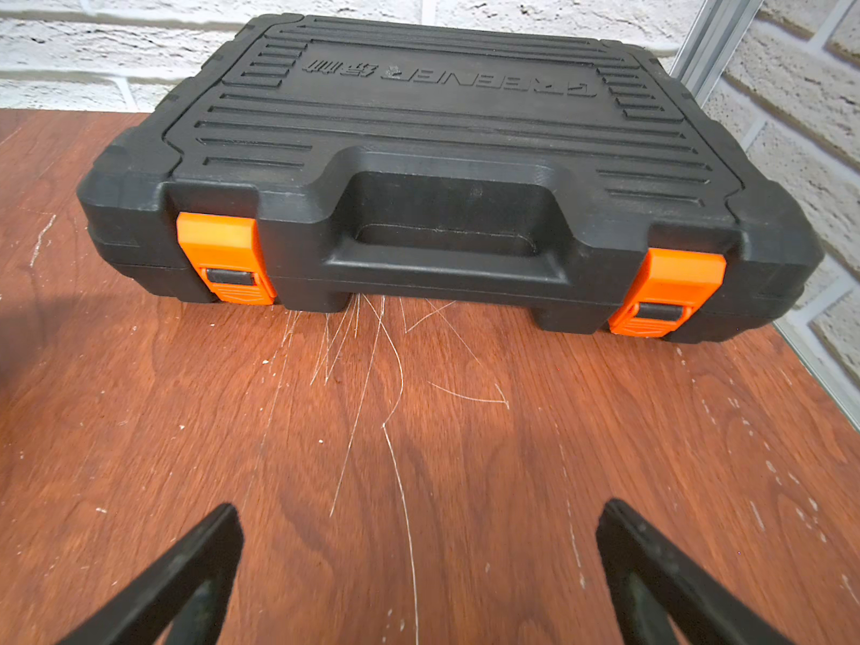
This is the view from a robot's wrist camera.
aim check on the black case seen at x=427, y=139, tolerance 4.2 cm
No.
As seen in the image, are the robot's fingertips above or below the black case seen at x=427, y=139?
In the image, the robot's fingertips are below the black case seen at x=427, y=139.
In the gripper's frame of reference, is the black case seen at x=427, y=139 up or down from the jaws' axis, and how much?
Go 8.1 cm up.
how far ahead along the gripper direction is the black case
That'd be 15.2 cm.
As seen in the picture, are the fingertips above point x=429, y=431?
No.
